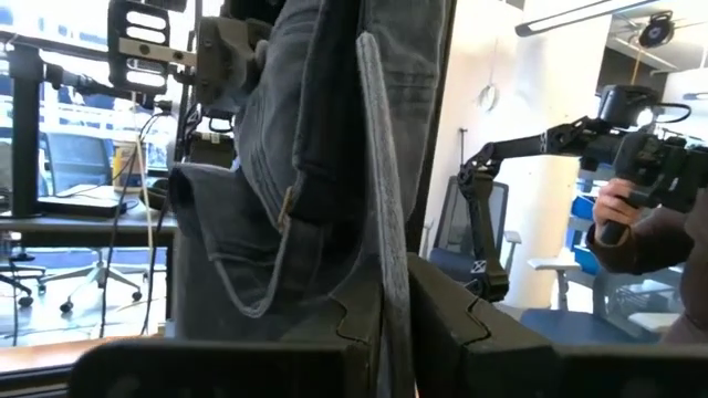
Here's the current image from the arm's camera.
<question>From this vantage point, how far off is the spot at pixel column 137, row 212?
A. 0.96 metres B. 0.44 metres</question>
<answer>A</answer>
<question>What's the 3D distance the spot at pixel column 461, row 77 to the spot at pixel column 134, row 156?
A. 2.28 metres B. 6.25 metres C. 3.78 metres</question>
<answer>A</answer>
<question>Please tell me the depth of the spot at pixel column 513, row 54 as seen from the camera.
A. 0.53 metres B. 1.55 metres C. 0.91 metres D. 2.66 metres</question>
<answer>D</answer>
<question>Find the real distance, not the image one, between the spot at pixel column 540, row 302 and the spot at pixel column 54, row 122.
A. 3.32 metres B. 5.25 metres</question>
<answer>A</answer>
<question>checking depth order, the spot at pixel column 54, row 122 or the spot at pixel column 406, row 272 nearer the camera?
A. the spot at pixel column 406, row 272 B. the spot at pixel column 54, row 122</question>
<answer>A</answer>
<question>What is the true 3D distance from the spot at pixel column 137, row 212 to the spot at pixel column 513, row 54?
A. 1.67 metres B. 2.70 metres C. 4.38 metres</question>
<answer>B</answer>
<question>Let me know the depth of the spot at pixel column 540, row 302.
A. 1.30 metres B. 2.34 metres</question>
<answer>B</answer>
